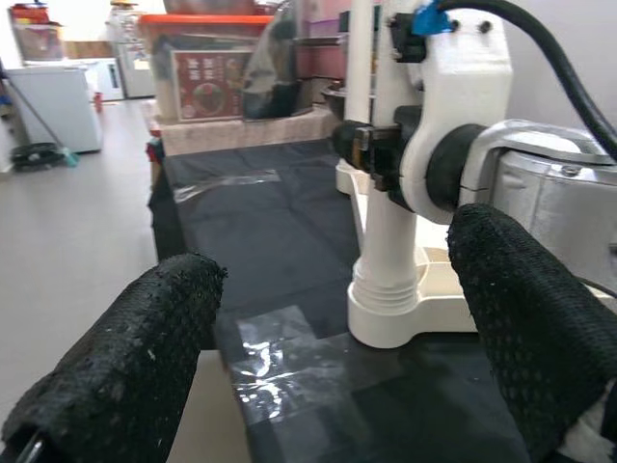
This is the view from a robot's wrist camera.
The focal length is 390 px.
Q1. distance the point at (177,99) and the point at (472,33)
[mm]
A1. around 1128 mm

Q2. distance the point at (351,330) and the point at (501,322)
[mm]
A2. around 276 mm

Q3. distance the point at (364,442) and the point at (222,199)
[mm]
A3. around 456 mm

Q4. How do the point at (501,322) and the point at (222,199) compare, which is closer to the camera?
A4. the point at (501,322)

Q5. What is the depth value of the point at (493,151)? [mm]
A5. around 179 mm

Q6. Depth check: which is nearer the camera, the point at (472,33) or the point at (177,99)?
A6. the point at (472,33)

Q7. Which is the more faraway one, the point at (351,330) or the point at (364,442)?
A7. the point at (351,330)

